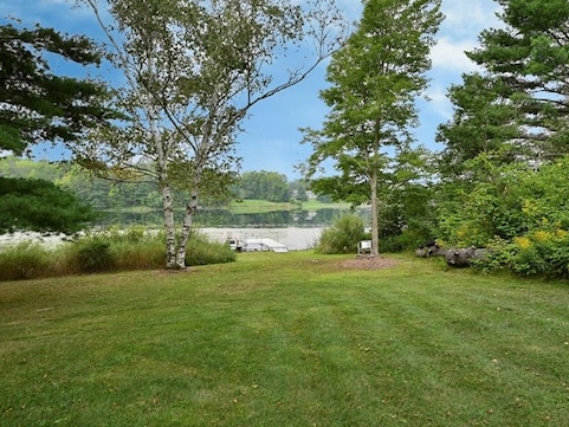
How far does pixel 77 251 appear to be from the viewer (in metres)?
10.6

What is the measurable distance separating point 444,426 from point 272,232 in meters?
32.2

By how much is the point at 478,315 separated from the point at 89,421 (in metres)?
4.45

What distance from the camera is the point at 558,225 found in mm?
7123

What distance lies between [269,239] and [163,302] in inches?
796

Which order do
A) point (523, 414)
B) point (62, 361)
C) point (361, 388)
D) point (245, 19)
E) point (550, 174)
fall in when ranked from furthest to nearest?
point (245, 19), point (550, 174), point (62, 361), point (361, 388), point (523, 414)

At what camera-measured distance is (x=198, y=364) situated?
3506 mm

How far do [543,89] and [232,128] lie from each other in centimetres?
1377

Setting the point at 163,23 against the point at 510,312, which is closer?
the point at 510,312

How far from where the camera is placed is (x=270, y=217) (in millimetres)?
64866

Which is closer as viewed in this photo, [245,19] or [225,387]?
[225,387]

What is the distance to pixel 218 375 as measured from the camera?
328 centimetres

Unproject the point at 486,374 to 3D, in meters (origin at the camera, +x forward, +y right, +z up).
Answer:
(3.06, 1.76, -1.39)

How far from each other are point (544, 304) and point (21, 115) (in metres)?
8.68

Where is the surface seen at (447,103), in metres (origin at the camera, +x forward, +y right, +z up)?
(14.92, 7.05, 4.75)

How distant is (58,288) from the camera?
7.98 metres

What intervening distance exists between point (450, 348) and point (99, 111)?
698cm

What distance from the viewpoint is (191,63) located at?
34.7 ft

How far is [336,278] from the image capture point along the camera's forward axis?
8469 mm

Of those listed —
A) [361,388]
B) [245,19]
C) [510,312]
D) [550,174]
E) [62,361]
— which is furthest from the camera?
[245,19]

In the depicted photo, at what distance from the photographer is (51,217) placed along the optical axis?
4.91 meters

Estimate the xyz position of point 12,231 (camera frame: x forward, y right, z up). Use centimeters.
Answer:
(472, -350, -22)
